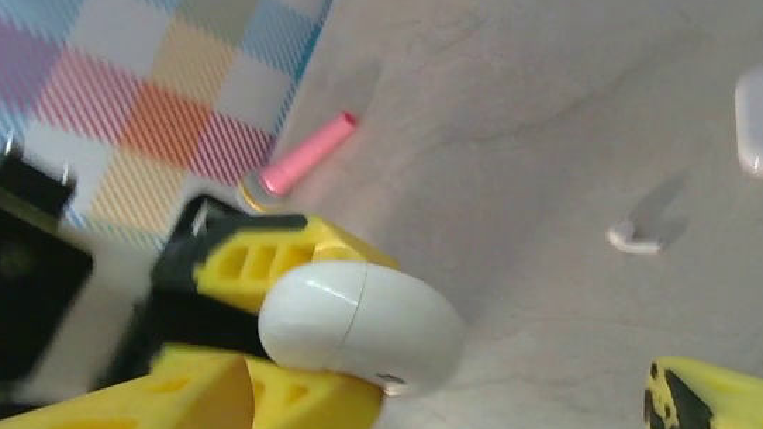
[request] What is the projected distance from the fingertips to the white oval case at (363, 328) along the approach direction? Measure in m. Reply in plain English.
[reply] 0.023 m more.
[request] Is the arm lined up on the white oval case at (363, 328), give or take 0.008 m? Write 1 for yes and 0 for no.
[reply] 0
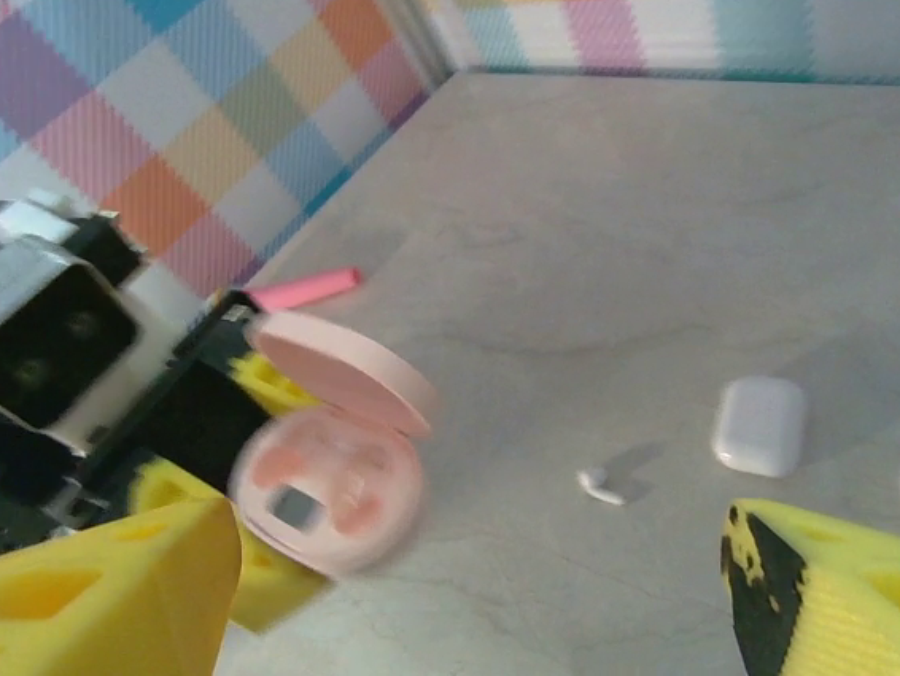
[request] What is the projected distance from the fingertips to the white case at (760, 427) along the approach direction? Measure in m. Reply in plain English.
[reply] 0.213 m more.
